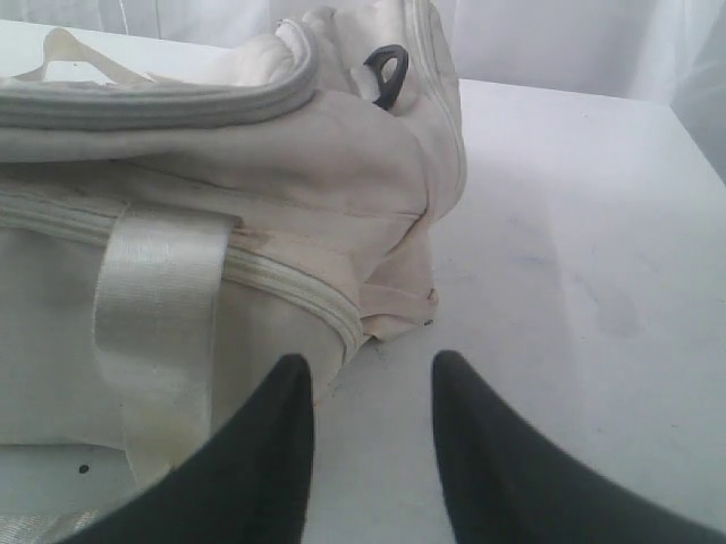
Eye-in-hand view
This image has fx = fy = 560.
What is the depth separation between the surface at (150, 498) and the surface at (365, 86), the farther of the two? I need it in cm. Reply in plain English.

My estimate is 20.9 cm.

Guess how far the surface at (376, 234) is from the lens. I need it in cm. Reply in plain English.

It's about 20.3 cm away.

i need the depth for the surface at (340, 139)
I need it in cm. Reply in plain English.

Its depth is about 18.3 cm.

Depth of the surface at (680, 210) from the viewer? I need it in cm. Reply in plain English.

Looks like 47.7 cm.

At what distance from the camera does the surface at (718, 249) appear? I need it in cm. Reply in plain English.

The surface at (718, 249) sits about 43.2 cm away.

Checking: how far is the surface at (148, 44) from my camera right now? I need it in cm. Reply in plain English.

70.7 cm.

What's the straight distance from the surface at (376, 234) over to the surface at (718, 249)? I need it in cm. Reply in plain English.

Just about 35.2 cm.

